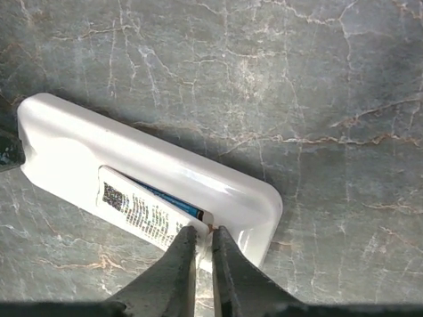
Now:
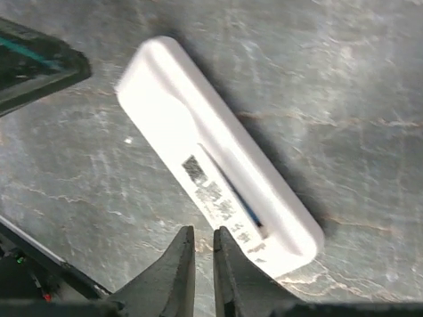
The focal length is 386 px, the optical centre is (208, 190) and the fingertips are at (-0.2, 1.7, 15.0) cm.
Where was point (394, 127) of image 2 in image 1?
[290, 144]
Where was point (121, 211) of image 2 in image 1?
[13, 224]
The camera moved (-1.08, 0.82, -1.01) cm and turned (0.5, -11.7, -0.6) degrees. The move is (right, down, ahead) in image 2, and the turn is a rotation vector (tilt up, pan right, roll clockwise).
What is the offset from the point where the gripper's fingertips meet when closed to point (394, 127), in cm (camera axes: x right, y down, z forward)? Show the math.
In image 1: (290, 144)
Lens distortion: small
Corrected for the turn = (290, 144) rotated by (-0.5, 11.7, 0.6) degrees = (378, 146)
Disparity in y = 146 - 127 = 19 px
Pixels from centre = 146 - 190 = -44 px
Depth = (focal length * move down - pixels from centre * move ahead) / disparity = (386 * 0.82 - (-44) * (-1.01)) / 19 = (316.52 - 44.44) / 19 = 272.08 / 19 = 14.3 cm
Right of the camera = (x - centre x) * depth / focal length = (394 - 208) * 14.3 / 386 = 6.9 cm
Down from the camera = (y - centre y) * depth / focal length = (127 - 190) * 14.3 / 386 = -2.3 cm
From the fingertips = (right, down, depth) - fingertips = (6.9, -2.3, 14.3) - (-0.2, 1.7, 15.0) = (7.1, -4.0, -0.7) cm
Between the fingers? no
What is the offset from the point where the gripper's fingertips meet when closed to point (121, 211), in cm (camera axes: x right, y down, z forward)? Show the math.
In image 1: (13, 224)
Lens distortion: small
Corrected for the turn = (13, 224) rotated by (-0.5, 11.7, 0.6) degrees = (103, 223)
Disparity in x = 103 - 121 = -18 px
Pixels from centre = 103 - 208 = -105 px
Depth = (focal length * move right - pixels from centre * move ahead) / disparity = (386 * (-1.08) - (-105) * (-1.01)) / (-18) = (-416.88 - 106.05) / (-18) = -522.93 / (-18) = 29.1 cm
Right of the camera = (x - centre x) * depth / focal length = (121 - 208) * 29.1 / 386 = -6.6 cm
Down from the camera = (y - centre y) * depth / focal length = (211 - 190) * 29.1 / 386 = 1.6 cm
From the fingertips = (right, down, depth) - fingertips = (-6.6, 1.6, 29.1) - (-0.2, 1.7, 15.0) = (-6.4, -0.1, 14.1) cm
Between the fingers? no
